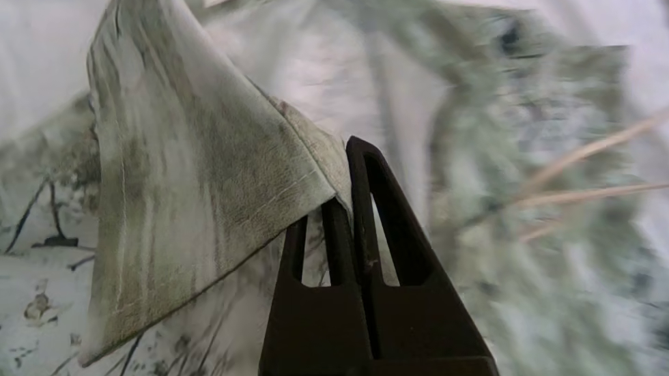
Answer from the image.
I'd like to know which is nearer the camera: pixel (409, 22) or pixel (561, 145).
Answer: Pixel (409, 22).
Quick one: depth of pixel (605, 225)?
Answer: Around 36.4 centimeters.
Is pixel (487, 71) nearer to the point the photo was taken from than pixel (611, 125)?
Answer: Yes.
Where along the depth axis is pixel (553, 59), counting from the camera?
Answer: Around 38.1 centimeters.
